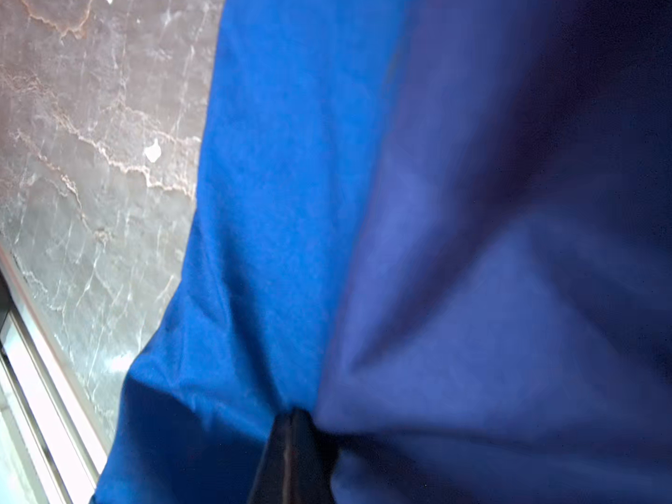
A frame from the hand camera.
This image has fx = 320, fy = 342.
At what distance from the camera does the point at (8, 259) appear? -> Close to 0.166 m.
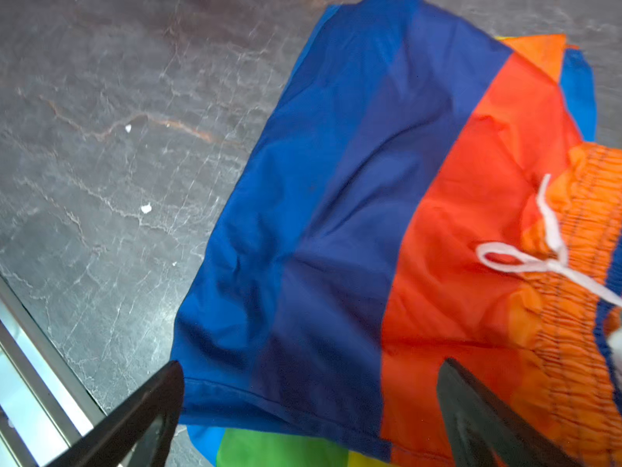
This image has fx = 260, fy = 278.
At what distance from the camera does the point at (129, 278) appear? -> Close to 0.201 m.
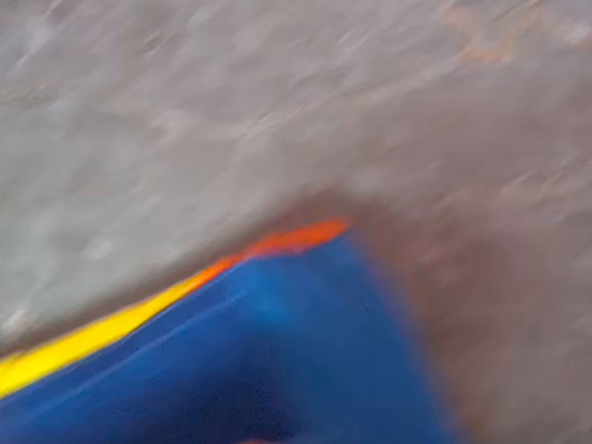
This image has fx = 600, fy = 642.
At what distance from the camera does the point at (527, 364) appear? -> Close to 0.151 m.
